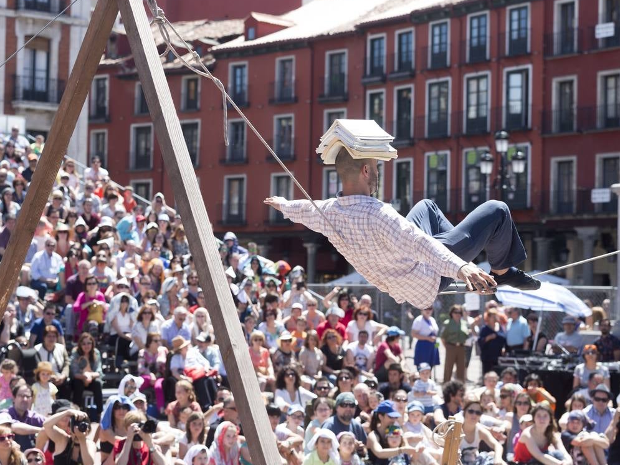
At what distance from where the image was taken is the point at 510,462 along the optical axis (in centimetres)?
1233

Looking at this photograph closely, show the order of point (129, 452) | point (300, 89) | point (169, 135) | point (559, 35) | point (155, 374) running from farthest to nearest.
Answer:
1. point (300, 89)
2. point (559, 35)
3. point (155, 374)
4. point (129, 452)
5. point (169, 135)

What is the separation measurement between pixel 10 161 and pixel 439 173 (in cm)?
2444

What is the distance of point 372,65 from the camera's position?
43984mm

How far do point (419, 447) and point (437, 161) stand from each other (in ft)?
99.9

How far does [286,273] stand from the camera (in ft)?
64.9

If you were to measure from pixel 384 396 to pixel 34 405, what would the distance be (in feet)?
14.4

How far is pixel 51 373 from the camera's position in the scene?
1132 centimetres

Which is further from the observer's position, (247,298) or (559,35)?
(559,35)

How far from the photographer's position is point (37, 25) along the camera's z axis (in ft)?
122

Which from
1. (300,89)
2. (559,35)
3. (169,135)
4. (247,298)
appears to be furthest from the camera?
(300,89)

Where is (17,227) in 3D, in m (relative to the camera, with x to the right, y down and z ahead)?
(-1.44, -0.02, 6.01)

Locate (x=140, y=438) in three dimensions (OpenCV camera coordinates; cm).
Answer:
(-139, 169, 1005)

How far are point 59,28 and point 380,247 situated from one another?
33.1 meters

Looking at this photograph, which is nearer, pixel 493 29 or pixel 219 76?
pixel 493 29

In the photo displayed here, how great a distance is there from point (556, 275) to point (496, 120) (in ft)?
21.1

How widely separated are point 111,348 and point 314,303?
354 centimetres

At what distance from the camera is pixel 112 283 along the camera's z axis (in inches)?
575

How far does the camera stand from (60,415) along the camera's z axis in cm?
977

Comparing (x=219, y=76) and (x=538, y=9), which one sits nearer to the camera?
(x=538, y=9)

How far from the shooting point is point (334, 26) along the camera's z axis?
4618 cm

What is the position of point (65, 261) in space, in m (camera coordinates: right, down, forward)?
(-3.00, 0.36, 15.02)

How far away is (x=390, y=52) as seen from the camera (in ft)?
143
